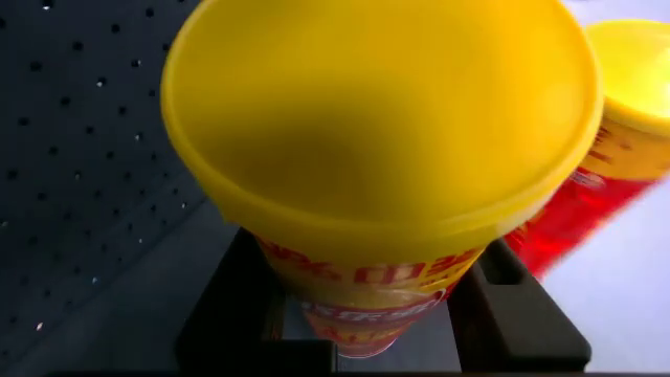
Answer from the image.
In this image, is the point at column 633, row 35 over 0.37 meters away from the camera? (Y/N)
N

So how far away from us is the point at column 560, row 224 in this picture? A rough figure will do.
~19 centimeters

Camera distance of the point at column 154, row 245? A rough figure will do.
~34 centimeters

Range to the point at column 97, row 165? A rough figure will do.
~26 centimeters

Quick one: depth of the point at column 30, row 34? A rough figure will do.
~20 centimeters

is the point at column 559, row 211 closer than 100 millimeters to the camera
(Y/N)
N

